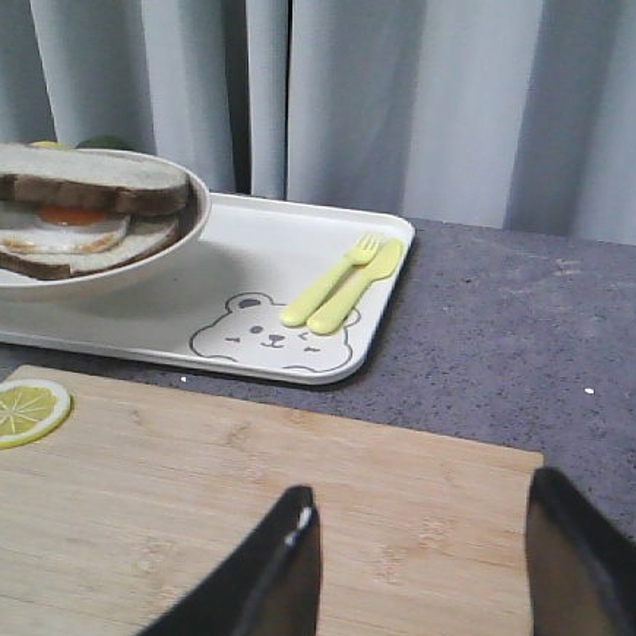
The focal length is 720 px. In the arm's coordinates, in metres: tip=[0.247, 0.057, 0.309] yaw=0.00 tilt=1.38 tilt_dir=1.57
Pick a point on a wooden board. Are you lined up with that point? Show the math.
Wooden board: pixel (89, 525)
Where the gripper would land if it went straight down: below the image
Error right in the image: about -0.158 m
Error up in the image: about 0.166 m
Image right, in the arm's axes = (cos(yaw), sin(yaw)) = (cos(0.00), sin(0.00)) = (1.000, 0.000)
Image up, in the arm's axes = (-sin(yaw), cos(yaw)) = (0.000, 1.000)
Move = error right * image right + error up * image up = -0.158 * (1.000, 0.000) + 0.166 * (0.000, 1.000) = (-0.158, 0.166) m
Goal = tip + move = (0.247, 0.057) + (-0.158, 0.166) = (0.089, 0.223) m
Distance to move = sqrt((-0.158)^2 + 0.166^2) = 0.229 m
Lined up (within 0.02 m)? 0.229 >= 0.02, so no
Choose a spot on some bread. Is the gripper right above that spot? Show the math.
Bread: pixel (122, 183)
Where the gripper would land if it went straight down: below the image
Error right in the image: about -0.201 m
Error up in the image: about 0.386 m
Image right, in the arm's axes = (cos(yaw), sin(yaw)) = (cos(0.00), sin(0.00)) = (1.000, 0.000)
Image up, in the arm's axes = (-sin(yaw), cos(yaw)) = (0.000, 1.000)
Move = error right * image right + error up * image up = -0.201 * (1.000, 0.000) + 0.386 * (0.000, 1.000) = (-0.201, 0.386) m
Goal = tip + move = (0.247, 0.057) + (-0.201, 0.386) = (0.046, 0.443) m
Distance to move = sqrt((-0.201)^2 + 0.386^2) = 0.435 m
Lined up (within 0.02 m)? 0.435 >= 0.02, so no
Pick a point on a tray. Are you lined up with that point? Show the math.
Tray: pixel (206, 313)
Where the gripper would land if it went straight down: below the image
Error right in the image: about -0.157 m
Error up in the image: about 0.380 m
Image right, in the arm's axes = (cos(yaw), sin(yaw)) = (cos(0.00), sin(0.00)) = (1.000, 0.000)
Image up, in the arm's axes = (-sin(yaw), cos(yaw)) = (0.000, 1.000)
Move = error right * image right + error up * image up = -0.157 * (1.000, 0.000) + 0.380 * (0.000, 1.000) = (-0.157, 0.380) m
Goal = tip + move = (0.247, 0.057) + (-0.157, 0.380) = (0.090, 0.437) m
Distance to move = sqrt((-0.157)^2 + 0.380^2) = 0.411 m
Lined up (within 0.02 m)? 0.411 >= 0.02, so no
